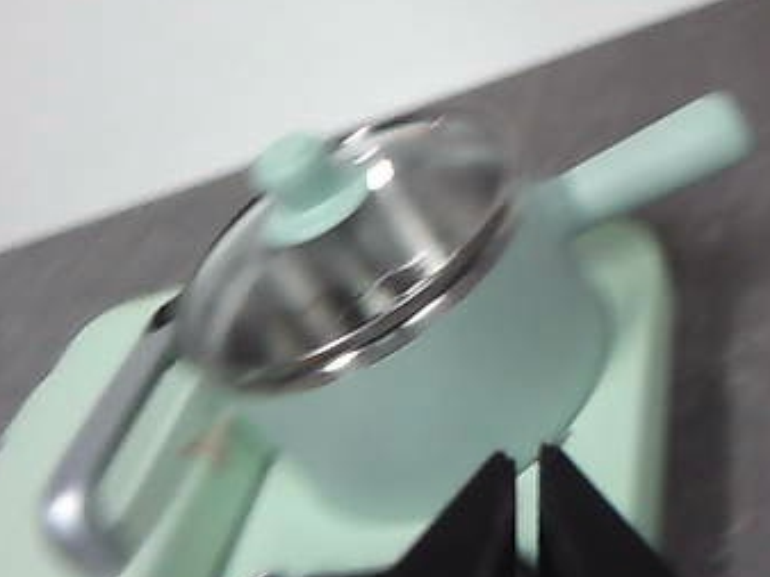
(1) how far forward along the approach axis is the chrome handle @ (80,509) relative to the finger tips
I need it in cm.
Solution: 22.8
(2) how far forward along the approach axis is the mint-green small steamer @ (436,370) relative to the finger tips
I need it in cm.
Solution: 21.5
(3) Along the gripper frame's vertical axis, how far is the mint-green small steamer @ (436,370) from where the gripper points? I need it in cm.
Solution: 10.2 down
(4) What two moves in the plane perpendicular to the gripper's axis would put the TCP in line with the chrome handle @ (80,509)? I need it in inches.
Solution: 6.7 to the left, then 6.6 down
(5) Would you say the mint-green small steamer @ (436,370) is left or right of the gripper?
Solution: left
